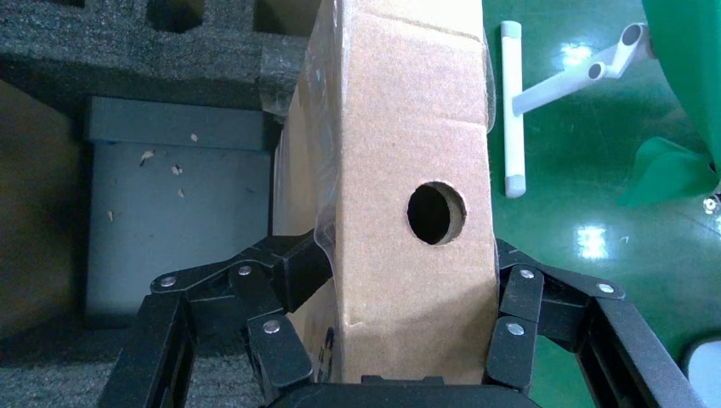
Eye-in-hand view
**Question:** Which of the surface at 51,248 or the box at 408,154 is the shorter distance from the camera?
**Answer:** the box at 408,154

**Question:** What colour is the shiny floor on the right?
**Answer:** Dark green

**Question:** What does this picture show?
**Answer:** A black robot gripper is around a brown cardboard box with a round hole in it, with grey foam packaging on the left and a shiny green floor with white tubes on the right.

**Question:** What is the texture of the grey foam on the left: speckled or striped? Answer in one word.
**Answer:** Speckled

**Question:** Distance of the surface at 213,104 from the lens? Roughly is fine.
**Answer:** 36cm

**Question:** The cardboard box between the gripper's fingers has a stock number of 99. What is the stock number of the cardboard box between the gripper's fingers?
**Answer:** The cardboard box's stock number is 99.

